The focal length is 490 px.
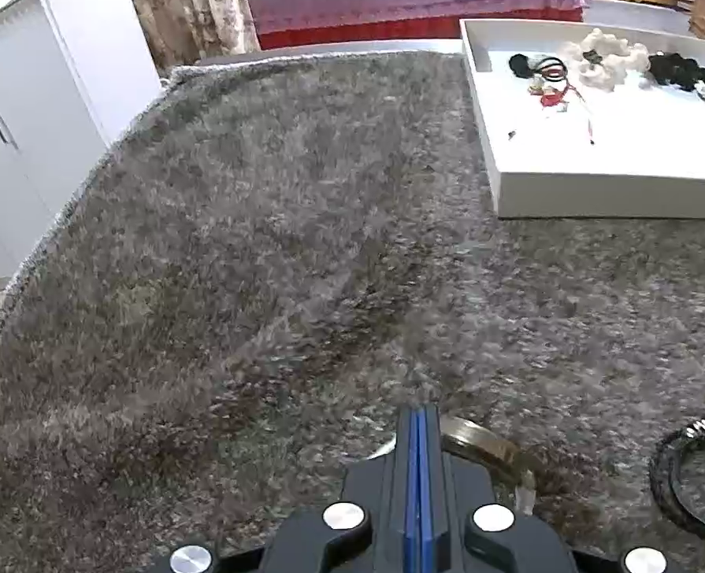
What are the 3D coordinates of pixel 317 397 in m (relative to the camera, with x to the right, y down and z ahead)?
(-0.016, 0.048, 0.211)

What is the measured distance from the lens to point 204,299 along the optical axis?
259 mm

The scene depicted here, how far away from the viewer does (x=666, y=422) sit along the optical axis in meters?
0.173

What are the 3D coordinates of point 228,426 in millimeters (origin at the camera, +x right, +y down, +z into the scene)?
(-55, 61, 203)

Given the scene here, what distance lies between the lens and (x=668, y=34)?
1.165 feet

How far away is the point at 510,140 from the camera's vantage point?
1.024 feet

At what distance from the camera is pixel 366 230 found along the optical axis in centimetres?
27.2

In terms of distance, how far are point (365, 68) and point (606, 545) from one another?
40.7 centimetres

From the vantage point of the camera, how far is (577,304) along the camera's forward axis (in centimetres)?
22.1

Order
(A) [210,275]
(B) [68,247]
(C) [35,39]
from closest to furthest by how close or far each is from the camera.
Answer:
1. (A) [210,275]
2. (B) [68,247]
3. (C) [35,39]

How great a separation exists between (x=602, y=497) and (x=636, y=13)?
11.572 feet

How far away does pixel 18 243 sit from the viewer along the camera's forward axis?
4.275 ft

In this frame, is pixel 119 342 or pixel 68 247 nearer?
pixel 119 342

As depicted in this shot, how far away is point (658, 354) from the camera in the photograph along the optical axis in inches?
7.66

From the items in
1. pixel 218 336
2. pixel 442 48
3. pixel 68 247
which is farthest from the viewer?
pixel 442 48

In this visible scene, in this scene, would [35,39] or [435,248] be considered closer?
[435,248]

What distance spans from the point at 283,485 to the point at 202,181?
0.229 m

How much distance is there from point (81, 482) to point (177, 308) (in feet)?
0.356

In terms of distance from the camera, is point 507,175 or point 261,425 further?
point 507,175

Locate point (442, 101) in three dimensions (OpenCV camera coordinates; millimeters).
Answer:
(67, -146, 357)

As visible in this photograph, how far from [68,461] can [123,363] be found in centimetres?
6.2

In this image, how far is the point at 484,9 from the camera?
5.984ft

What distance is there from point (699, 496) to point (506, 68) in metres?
0.365
